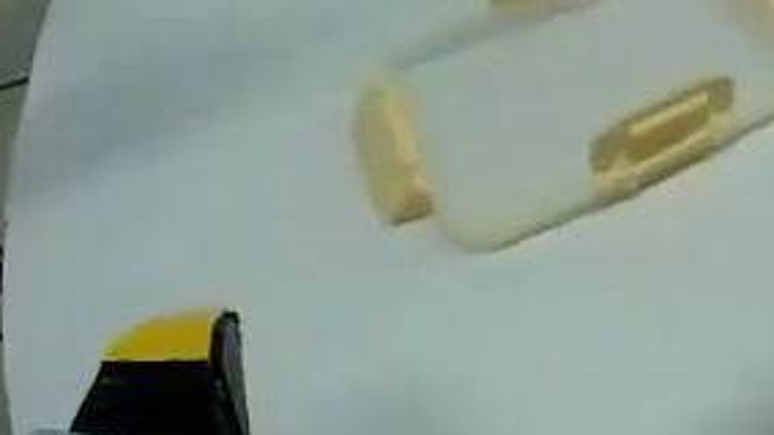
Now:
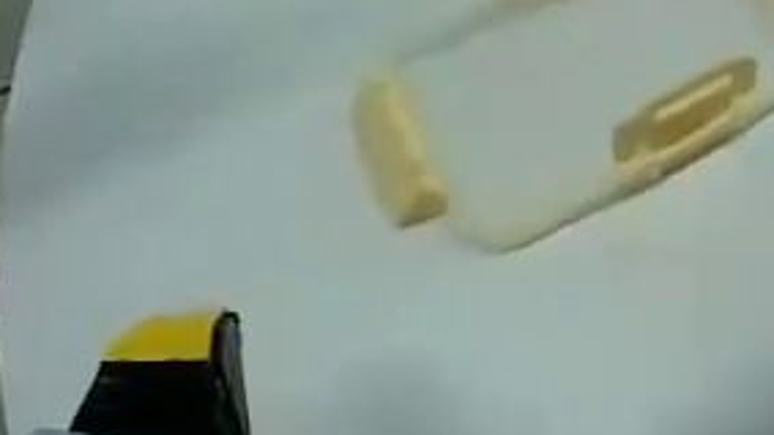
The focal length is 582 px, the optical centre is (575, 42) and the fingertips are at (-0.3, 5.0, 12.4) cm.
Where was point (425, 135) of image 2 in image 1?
[418, 139]
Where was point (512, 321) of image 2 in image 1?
[492, 318]
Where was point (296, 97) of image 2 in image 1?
[300, 101]
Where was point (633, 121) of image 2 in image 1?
[609, 134]
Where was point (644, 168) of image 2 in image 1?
[622, 179]
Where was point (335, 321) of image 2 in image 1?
[325, 315]
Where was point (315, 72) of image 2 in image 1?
[318, 76]
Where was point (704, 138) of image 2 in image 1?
[682, 152]
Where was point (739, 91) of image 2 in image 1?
[716, 109]
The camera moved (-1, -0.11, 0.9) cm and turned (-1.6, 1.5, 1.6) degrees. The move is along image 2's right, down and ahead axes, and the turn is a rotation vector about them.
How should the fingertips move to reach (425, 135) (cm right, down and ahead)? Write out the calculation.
Match in image 1: (418, 139)
Lens distortion: small
Corrected for the turn = (418, 139) rotated by (1.6, -1.5, -1.6) degrees = (405, 128)
Disparity in x = 405 - 425 = -20 px
Pixels from centre = 405 - 575 = -170 px
Depth = (focal length · move right - pixels from centre · move ahead) / disparity = (582 · (-1) - (-170) · 0.9) / (-20) = (-582 - (-153)) / (-20) = -429 / (-20) = 21.4 cm
Right of the camera ≈ -5.7 cm
Down from the camera ≈ 3.5 cm
From the fingertips = (right, down, depth) - fingertips = (-5.7, 3.5, 21.4) - (-0.3, 5.0, 12.4) = (-5.4, -1.5, 9.0) cm
Would closing now pinch that exact spot? no
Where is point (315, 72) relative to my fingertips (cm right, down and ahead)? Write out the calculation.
Match in image 1: (318, 76)
Lens distortion: significant, but it mostly cancels in the depth
Corrected for the turn = (318, 76) rotated by (1.6, -1.5, -1.6) degrees = (301, 67)
Disparity in x = 301 - 315 = -14 px
Pixels from centre = 301 - 575 = -274 px
Depth = (focal length · move right - pixels from centre · move ahead) / disparity = (582 · (-1) - (-274) · 0.9) / (-14) = (-582 - (-246.6)) / (-14) = -335.4 / (-14) = 24.0 cm
Right of the camera ≈ -11.5 cm
Down from the camera ≈ 1.3 cm
From the fingertips = (right, down, depth) - fingertips = (-11.5, 1.3, 24.0) - (-0.3, 5.0, 12.4) = (-11.2, -3.7, 11.6) cm
Would closing now pinch that exact spot? no
